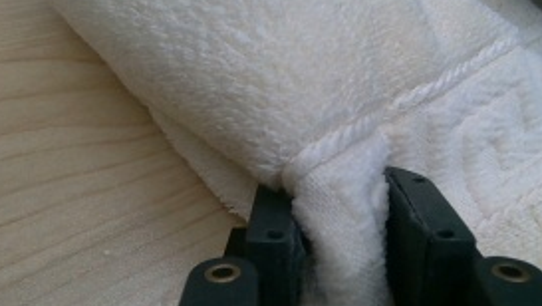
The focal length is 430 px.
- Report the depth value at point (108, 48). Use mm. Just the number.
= 93
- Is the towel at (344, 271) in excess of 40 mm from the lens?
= yes
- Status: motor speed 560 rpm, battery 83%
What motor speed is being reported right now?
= 560 rpm
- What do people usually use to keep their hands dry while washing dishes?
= Rubber gloves
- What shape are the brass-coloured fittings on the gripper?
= They are round, like small rings.
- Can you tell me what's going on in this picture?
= A black two-fingered gripper has a fold of white towel between its fingers, above a light wood-grain surface.
